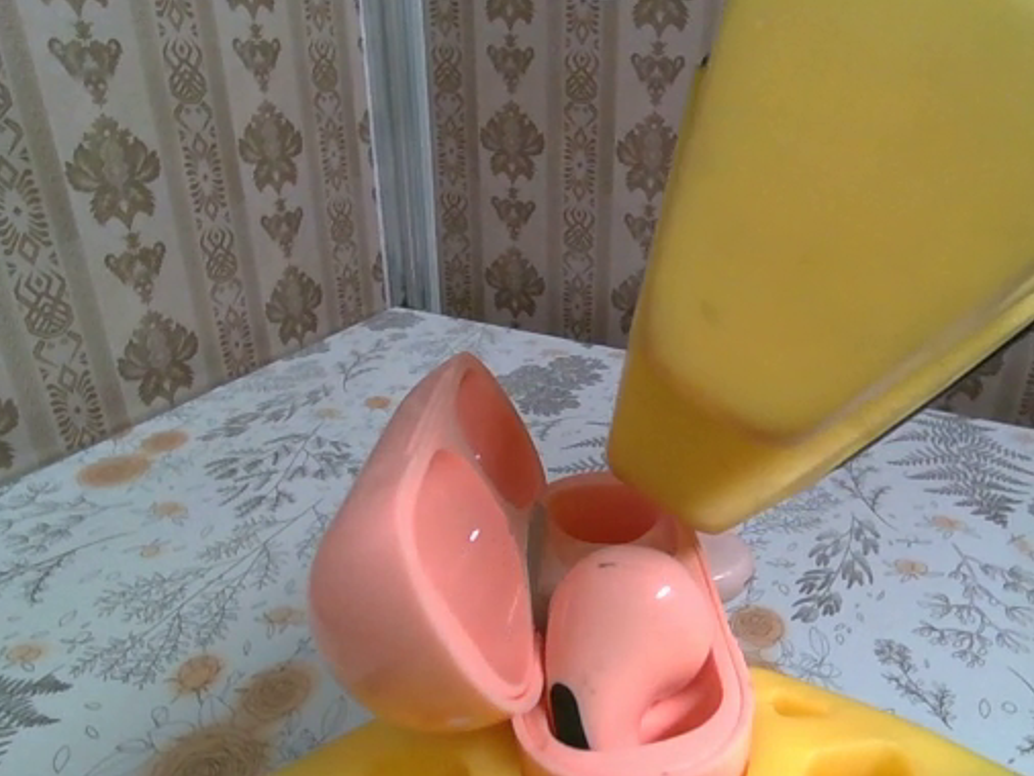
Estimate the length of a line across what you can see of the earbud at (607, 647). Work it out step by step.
Physical size ≈ 1.4 cm
Edge pixels: (545, 640), (706, 658)
Size in pixels = √((706 - 545)² + (658 - 640)²) = 162 px
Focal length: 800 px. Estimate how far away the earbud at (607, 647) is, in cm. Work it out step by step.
Depth = focal length · physical size / size in pixels = 800 · 1.4 / 162 = 6.9 cm
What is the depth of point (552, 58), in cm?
69.8
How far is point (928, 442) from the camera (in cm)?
57.0
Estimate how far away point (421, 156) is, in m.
0.777
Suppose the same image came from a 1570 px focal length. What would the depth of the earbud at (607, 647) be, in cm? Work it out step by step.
Depth = focal length · physical size / size in pixels = 1570 · 1.4 / 162 = 13.6 cm
